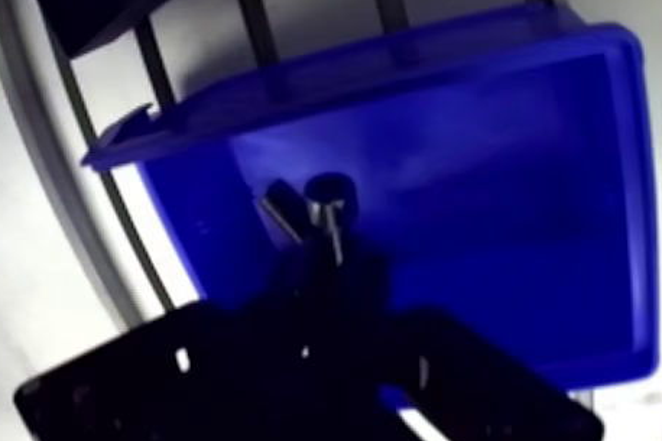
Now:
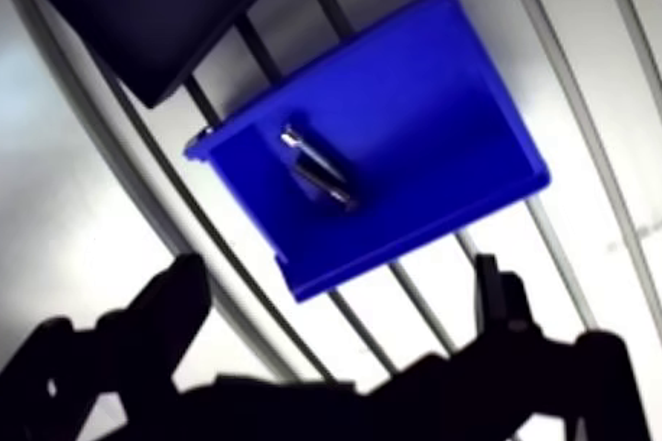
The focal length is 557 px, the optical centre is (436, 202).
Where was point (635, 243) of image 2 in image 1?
out of view
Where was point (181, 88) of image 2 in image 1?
[129, 34]
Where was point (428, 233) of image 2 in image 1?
hidden
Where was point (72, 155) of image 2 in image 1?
out of view
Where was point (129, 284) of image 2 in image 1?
[22, 269]
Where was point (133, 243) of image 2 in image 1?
[32, 224]
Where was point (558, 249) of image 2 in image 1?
hidden
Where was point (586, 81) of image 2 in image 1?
out of view
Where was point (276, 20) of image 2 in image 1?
out of view
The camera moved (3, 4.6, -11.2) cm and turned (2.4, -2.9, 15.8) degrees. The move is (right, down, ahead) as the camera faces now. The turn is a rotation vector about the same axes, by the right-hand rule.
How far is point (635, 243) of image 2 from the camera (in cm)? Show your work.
Match in image 1: out of view, so can't triangulate
Depth by eye ~ 36.5 cm
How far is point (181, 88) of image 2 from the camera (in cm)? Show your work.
Match in image 1: (129, 34)
Lens distortion: too large to triangulate
Depth by eye ~ 31.1 cm
